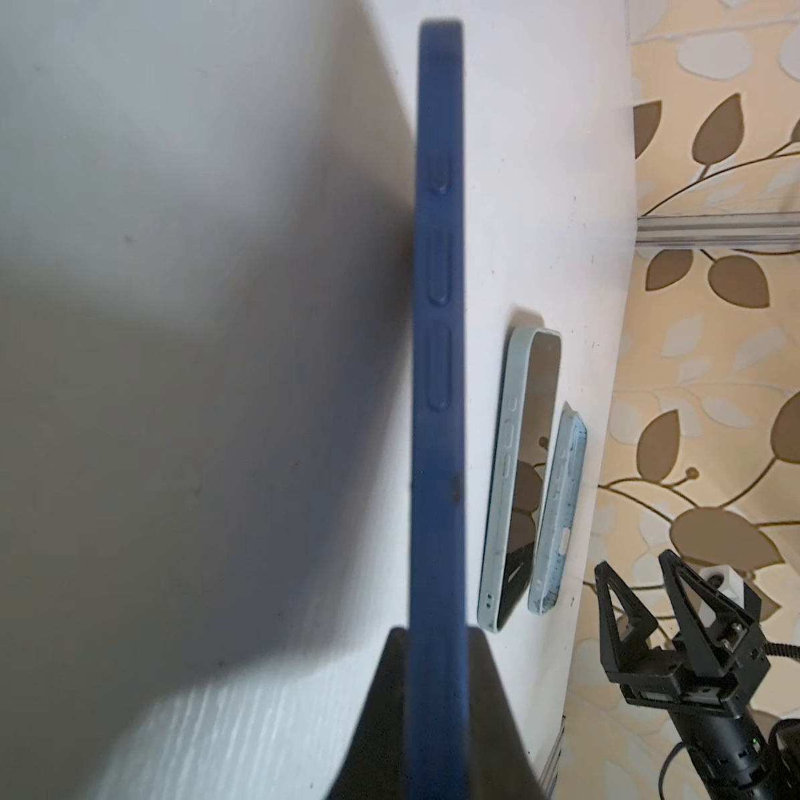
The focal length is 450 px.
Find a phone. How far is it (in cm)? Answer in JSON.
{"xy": [533, 357], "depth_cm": 21.6}
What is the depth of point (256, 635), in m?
0.095
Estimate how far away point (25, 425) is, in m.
0.055
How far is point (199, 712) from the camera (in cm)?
8.5
